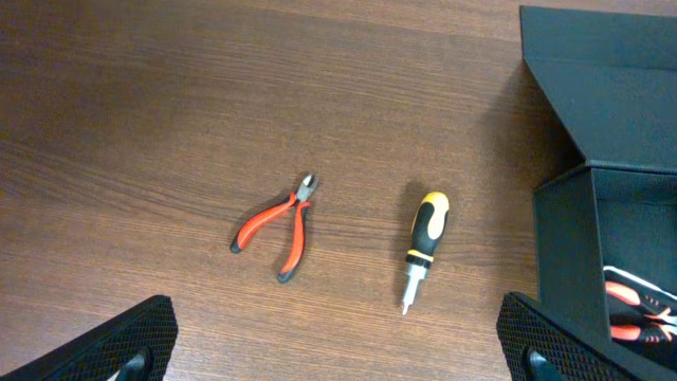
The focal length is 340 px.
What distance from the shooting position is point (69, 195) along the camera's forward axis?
1.168 ft

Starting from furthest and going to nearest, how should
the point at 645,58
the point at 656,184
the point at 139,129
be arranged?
the point at 645,58 → the point at 139,129 → the point at 656,184

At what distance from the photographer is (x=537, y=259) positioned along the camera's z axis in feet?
1.124

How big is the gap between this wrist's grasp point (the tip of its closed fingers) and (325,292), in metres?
0.246

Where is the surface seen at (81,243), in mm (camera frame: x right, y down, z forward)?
(-258, 53, 342)

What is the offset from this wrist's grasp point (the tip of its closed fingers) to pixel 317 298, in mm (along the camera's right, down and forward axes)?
(-19, 70, 235)

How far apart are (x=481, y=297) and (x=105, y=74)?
1.576 feet

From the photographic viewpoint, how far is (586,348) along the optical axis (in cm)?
6.4

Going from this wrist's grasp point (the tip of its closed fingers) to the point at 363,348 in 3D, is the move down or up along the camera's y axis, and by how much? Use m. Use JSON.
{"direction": "down", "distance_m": 0.113}

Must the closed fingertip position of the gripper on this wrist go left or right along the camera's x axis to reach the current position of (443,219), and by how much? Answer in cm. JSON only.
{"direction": "right", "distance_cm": 10.0}

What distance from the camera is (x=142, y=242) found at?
0.343 meters

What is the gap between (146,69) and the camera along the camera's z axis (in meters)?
0.399

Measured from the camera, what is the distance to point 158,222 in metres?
0.349

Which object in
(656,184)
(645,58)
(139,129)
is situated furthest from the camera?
(645,58)

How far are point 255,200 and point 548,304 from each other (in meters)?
0.302

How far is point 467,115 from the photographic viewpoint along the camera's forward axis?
0.387 m

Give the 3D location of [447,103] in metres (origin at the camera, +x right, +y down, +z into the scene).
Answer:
(0.125, -0.100, 0.391)

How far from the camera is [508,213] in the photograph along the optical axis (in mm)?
356

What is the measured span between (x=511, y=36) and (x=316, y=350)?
42.2 centimetres

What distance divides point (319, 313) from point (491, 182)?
0.223m

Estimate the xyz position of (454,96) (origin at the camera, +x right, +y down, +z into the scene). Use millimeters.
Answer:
(133, -108, 394)

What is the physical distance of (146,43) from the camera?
0.409 m

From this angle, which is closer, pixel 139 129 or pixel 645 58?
pixel 139 129

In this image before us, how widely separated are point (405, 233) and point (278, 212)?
13.0 centimetres

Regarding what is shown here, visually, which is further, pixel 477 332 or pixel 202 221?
pixel 202 221

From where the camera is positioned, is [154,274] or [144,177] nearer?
[154,274]

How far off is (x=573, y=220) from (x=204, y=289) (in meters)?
0.345
